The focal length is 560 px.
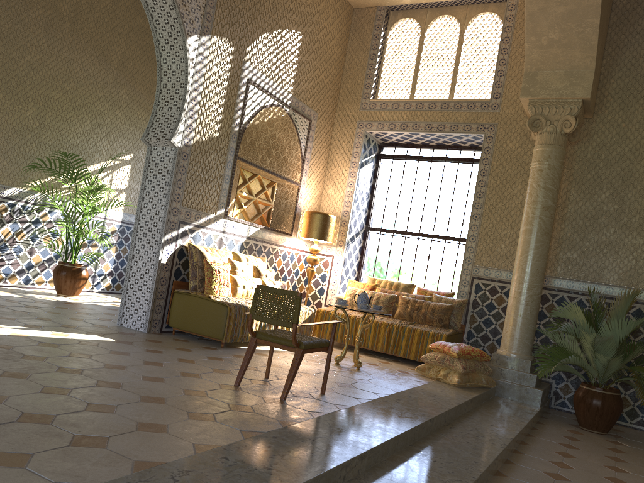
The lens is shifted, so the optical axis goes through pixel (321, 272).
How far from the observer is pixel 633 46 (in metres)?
10.7

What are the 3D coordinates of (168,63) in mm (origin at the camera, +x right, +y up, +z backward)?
(-2547, 3483, -9263)

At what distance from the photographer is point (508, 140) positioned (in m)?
11.6

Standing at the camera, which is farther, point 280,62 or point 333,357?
point 280,62

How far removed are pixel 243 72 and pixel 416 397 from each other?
6.64m

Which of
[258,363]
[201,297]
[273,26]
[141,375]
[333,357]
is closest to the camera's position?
[141,375]

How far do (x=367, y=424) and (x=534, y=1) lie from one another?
8.05 meters

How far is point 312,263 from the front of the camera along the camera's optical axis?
41.1ft

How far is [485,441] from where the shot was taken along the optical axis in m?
6.64

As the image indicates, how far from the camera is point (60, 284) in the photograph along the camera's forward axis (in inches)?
481

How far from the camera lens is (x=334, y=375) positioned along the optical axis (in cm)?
822

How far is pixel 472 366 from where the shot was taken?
9.34 metres

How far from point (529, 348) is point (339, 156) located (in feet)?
20.4

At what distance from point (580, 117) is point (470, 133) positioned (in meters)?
2.28

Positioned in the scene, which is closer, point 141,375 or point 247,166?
point 141,375

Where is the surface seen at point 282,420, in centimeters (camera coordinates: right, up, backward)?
(-38, -142, -534)

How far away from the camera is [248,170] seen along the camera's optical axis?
11.3m

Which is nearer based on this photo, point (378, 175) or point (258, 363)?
point (258, 363)

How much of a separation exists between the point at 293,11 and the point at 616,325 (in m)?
8.55

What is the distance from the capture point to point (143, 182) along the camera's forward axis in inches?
371

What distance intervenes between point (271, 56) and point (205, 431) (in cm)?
849

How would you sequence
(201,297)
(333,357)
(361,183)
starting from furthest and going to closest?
(361,183) → (333,357) → (201,297)

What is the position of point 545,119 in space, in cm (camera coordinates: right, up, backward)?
(417, 286, -1039)
